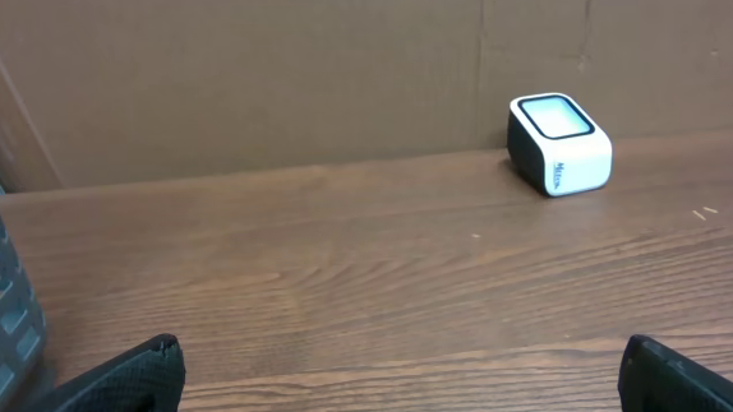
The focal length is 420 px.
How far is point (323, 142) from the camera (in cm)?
62.9
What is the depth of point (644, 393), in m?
0.08
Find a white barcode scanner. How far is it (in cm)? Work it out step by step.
Position in the image: (559, 146)
Endpoints: (508, 144), (611, 144)
Size in the image = 611 - 508 = 103 px
Real size: about 12.0 cm
Distance = focal length * real size / size in the image = 420 * 12.0 / 103 = 48.9 cm
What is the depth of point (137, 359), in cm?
8.0
